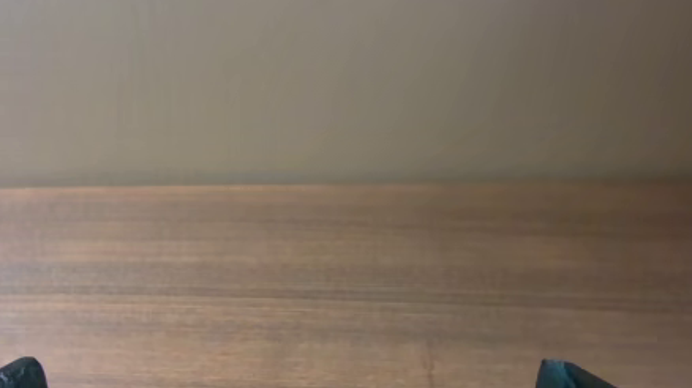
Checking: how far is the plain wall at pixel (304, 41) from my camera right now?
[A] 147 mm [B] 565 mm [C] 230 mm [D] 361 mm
[B] 565 mm
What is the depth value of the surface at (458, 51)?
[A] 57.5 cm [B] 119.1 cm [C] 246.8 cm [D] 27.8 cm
[A] 57.5 cm
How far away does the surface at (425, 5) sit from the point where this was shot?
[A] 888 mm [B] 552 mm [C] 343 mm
[B] 552 mm
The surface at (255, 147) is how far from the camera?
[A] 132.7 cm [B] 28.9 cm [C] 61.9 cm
[C] 61.9 cm
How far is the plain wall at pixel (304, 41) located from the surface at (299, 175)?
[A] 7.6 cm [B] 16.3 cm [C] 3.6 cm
[B] 16.3 cm
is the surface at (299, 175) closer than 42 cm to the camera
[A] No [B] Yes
[A] No
